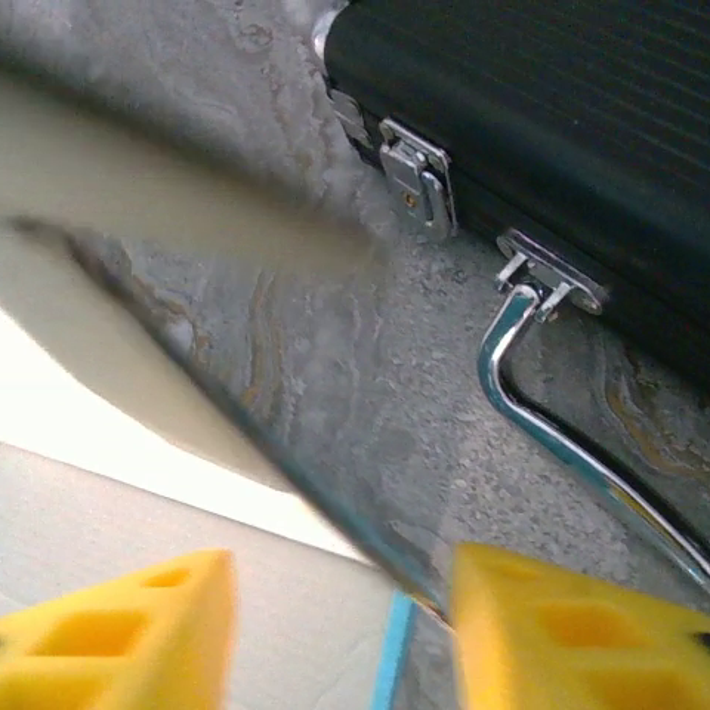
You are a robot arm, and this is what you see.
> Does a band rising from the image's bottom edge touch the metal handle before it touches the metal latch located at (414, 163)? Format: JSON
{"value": "yes"}
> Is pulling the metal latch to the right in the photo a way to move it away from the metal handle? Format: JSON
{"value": "no"}
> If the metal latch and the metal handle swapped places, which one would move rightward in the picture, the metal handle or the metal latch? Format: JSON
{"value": "the metal latch"}
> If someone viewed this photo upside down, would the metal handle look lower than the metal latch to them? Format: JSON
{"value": "no"}
